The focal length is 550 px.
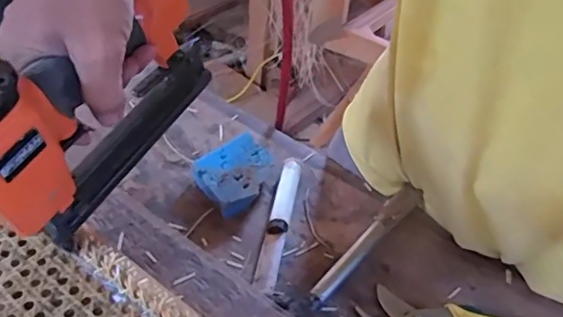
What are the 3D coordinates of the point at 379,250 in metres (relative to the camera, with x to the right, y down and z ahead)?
(0.105, 0.099, 0.584)

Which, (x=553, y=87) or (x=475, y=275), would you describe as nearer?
(x=553, y=87)

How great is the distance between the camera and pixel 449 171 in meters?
0.407

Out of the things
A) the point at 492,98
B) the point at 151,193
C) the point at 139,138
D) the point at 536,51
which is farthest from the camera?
the point at 151,193

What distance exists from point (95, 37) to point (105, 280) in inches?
7.29

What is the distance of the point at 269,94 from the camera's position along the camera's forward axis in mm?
2128

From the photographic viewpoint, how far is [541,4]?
222mm

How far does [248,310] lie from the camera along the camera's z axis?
0.427 m

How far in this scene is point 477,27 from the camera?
261 millimetres

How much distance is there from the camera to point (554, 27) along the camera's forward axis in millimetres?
226

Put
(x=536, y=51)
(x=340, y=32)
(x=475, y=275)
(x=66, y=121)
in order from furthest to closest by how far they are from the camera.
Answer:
(x=340, y=32) > (x=475, y=275) > (x=66, y=121) > (x=536, y=51)

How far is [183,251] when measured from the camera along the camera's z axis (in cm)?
46.7

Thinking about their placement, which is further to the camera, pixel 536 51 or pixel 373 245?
pixel 373 245

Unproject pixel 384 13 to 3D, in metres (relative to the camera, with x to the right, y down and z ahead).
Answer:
(0.318, -0.448, 1.697)

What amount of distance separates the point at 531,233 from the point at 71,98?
326 millimetres

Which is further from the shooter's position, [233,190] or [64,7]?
[233,190]

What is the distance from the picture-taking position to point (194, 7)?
2.510 m

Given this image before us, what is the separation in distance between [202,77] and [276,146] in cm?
24.3

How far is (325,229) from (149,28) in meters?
0.312

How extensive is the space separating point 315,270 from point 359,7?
165.5 centimetres

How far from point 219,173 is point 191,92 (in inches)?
6.42

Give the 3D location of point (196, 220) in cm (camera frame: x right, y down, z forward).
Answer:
(-9.4, 6.9, 60.4)

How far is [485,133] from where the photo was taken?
321 millimetres
